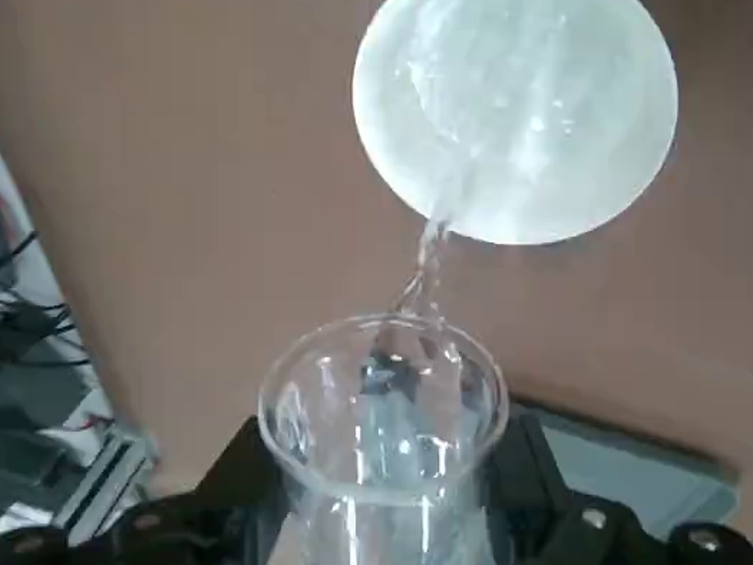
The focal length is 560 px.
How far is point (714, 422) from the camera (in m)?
0.36
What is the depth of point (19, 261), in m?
0.44
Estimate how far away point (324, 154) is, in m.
0.29
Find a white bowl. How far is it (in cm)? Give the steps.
Position in the image: (515, 52)
Edges: (372, 23), (659, 166)
Size in pixels = sqrt((659 - 372)**2 + (166 - 23)**2) = 321 px
Actual size ~ 11.4 cm
Distance = focal length * actual size / size in pixels = 560 * 11.4 / 321 = 19.9 cm
